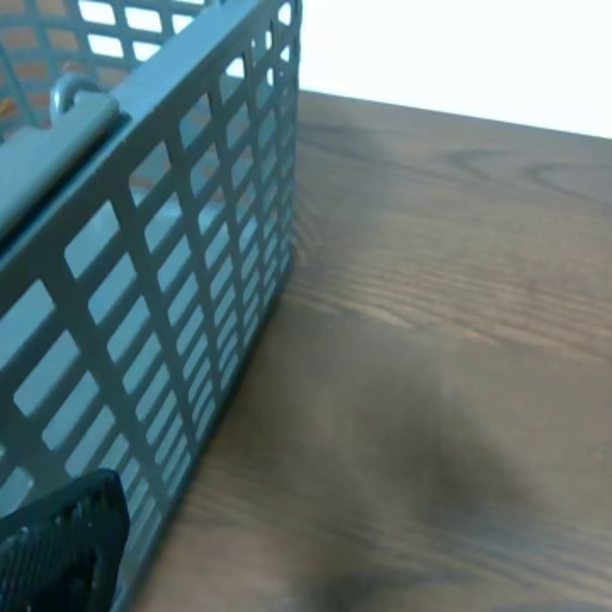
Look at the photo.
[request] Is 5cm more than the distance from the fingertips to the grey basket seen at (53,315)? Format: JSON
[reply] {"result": false}
